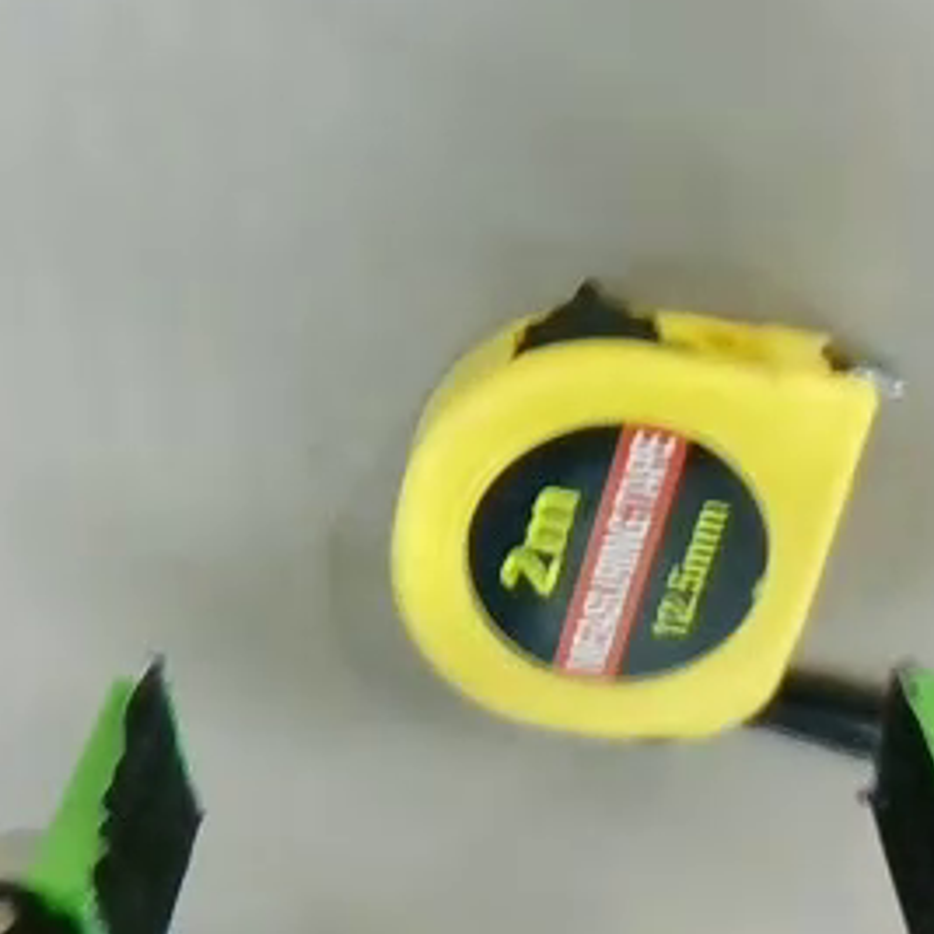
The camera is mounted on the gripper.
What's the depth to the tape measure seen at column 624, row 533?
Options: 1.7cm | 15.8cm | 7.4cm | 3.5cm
15.8cm
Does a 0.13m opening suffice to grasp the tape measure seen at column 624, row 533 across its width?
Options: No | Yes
Yes
